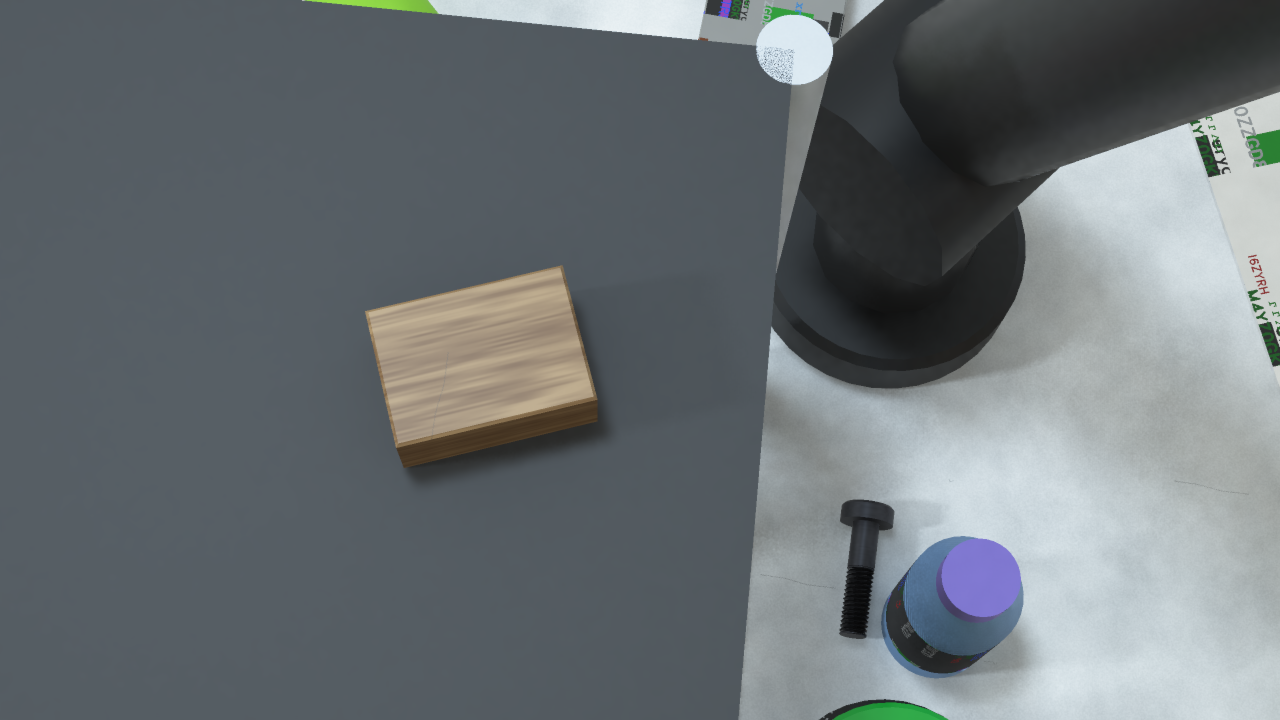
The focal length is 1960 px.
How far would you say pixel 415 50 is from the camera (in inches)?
21.77

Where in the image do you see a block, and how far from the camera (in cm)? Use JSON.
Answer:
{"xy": [482, 366], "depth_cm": 50.2}

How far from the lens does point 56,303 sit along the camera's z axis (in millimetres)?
529

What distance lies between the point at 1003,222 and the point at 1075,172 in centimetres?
6.7

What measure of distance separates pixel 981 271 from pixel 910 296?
0.045 metres

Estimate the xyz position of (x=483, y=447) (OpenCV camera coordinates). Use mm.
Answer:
(-41, 23, 517)

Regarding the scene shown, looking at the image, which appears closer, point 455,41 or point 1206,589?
point 455,41

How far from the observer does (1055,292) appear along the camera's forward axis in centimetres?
88.7

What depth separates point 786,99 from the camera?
21.69 inches

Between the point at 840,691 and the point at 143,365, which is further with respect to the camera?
the point at 840,691

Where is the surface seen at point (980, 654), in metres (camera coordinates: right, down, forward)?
(0.135, 0.117, 0.777)

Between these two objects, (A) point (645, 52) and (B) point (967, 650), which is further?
(B) point (967, 650)

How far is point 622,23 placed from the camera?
922 mm

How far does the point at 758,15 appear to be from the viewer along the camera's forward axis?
2.933 feet

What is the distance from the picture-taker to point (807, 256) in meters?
0.852

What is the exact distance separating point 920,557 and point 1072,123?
238mm

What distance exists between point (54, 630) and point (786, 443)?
42.1cm

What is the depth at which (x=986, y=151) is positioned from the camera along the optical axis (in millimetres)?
645
